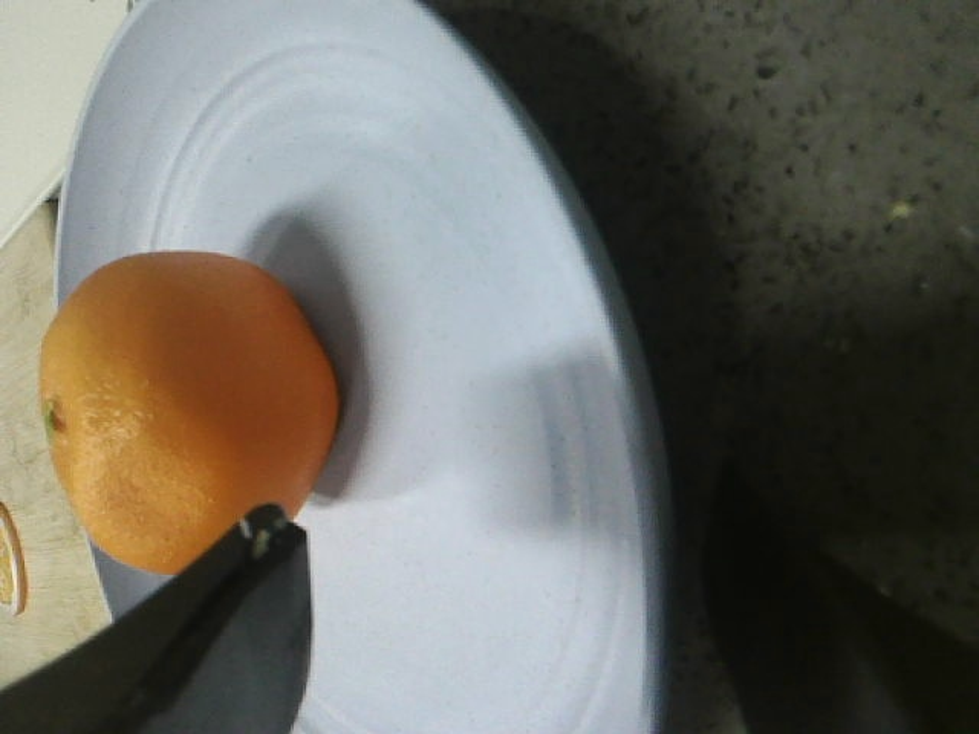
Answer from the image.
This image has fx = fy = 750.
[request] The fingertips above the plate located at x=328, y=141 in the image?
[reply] No
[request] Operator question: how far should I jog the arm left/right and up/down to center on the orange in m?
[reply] Left 0.062 m, up 0.007 m
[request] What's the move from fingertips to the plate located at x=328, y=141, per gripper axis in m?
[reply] Left 0.041 m, up 0.054 m, forward 0.086 m
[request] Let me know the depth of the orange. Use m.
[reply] About 0.153 m
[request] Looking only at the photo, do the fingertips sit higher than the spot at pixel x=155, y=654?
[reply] Yes
